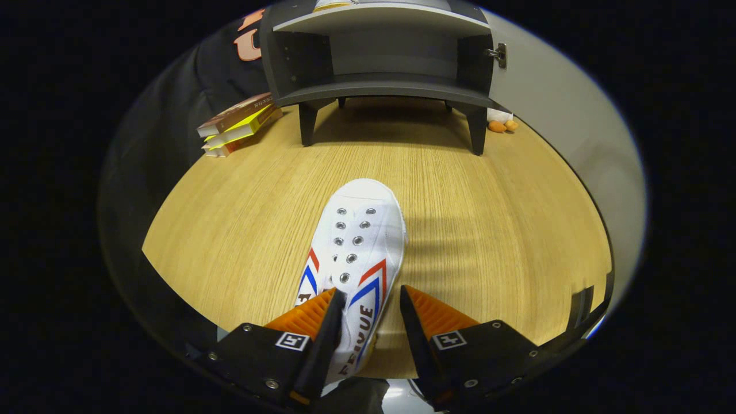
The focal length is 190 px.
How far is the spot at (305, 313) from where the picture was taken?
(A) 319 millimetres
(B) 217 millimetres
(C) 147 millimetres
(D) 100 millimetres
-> D
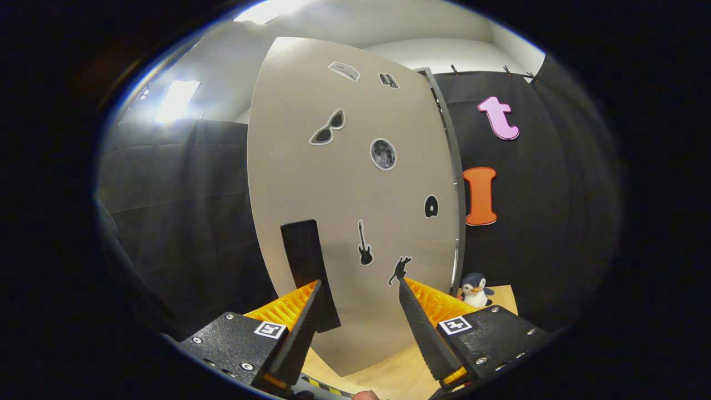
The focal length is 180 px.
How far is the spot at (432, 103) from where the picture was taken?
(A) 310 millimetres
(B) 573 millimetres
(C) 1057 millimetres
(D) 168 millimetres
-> A
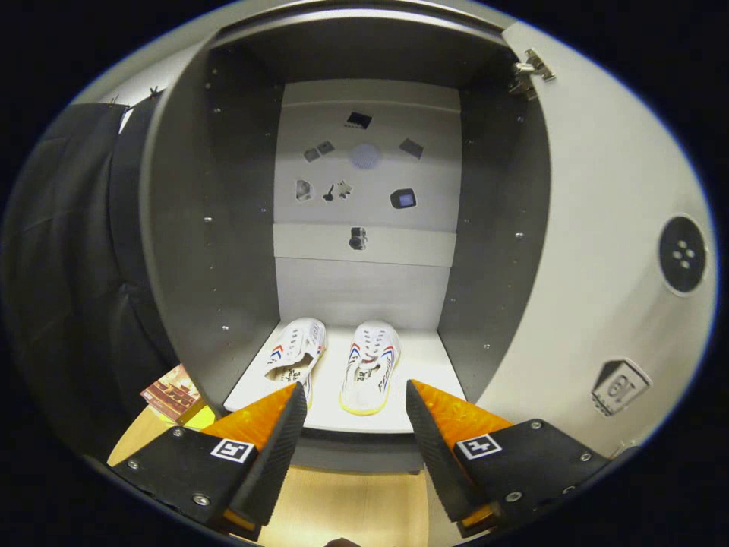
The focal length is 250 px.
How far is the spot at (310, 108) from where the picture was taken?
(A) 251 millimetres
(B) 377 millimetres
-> B
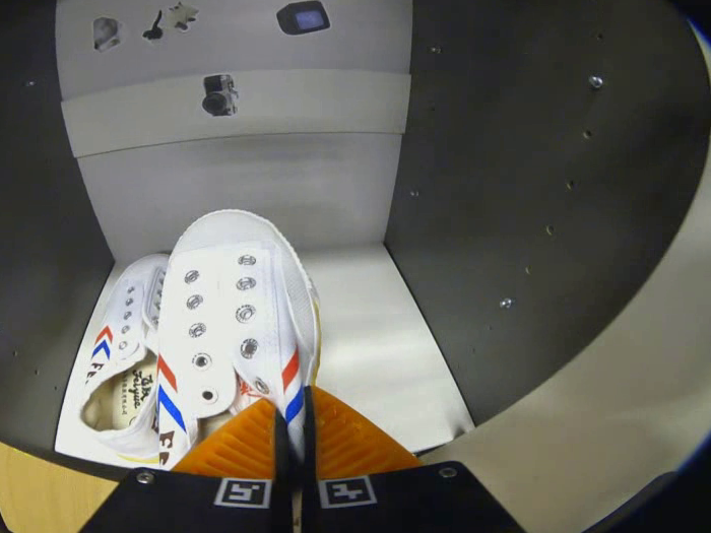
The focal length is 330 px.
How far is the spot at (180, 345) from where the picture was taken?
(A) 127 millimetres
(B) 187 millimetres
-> A
